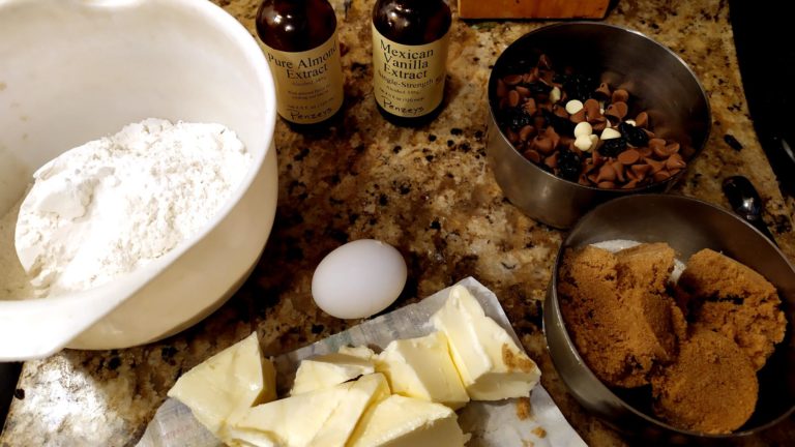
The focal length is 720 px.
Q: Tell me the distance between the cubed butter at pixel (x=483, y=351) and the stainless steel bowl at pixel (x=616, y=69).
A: 225 mm
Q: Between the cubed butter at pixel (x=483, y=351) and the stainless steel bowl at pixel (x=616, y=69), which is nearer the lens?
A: The cubed butter
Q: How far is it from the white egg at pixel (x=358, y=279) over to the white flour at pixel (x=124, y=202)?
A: 129 mm
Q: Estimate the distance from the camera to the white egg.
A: 389 mm
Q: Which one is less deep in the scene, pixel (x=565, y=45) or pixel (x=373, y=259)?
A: Pixel (x=373, y=259)
